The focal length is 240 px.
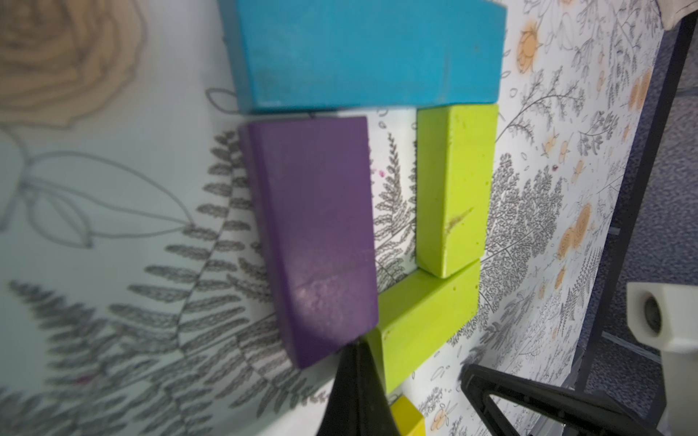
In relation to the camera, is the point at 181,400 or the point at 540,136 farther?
the point at 540,136

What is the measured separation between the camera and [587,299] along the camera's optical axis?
13.78 inches

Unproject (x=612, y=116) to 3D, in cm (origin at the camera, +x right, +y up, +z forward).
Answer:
(24.5, 8.9, 23.0)

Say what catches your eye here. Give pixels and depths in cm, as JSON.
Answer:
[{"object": "purple block", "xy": [314, 233], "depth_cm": 5.9}, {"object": "teal block", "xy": [363, 52], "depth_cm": 5.6}]

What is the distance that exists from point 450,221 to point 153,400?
9.9 centimetres

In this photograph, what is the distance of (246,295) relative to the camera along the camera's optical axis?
68 millimetres

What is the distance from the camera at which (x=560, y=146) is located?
0.568 feet

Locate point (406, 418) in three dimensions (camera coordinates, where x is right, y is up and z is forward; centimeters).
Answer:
(2.5, -8.9, 11.5)

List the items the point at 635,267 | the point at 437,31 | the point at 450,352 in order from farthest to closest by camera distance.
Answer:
1. the point at 635,267
2. the point at 450,352
3. the point at 437,31

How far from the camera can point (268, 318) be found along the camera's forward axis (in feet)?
0.240

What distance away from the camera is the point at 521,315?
0.204m

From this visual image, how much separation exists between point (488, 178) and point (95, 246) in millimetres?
118

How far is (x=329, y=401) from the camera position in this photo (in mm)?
68

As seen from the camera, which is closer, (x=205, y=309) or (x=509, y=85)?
(x=205, y=309)

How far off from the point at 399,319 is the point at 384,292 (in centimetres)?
1.3

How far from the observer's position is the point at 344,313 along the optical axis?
7.0 cm

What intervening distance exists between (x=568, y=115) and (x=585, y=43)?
42mm

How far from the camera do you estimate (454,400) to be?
0.163 meters
